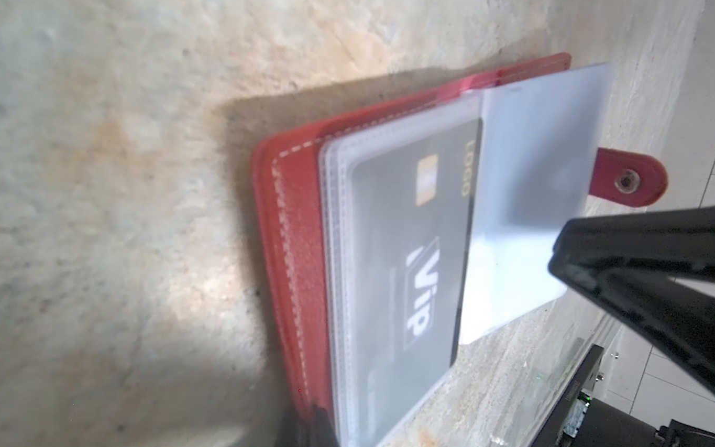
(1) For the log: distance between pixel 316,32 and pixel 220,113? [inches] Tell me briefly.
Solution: The straight-line distance between pixel 316,32 and pixel 220,113 is 1.0 in.
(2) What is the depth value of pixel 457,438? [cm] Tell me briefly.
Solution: The estimated depth of pixel 457,438 from the camera is 19.7 cm.
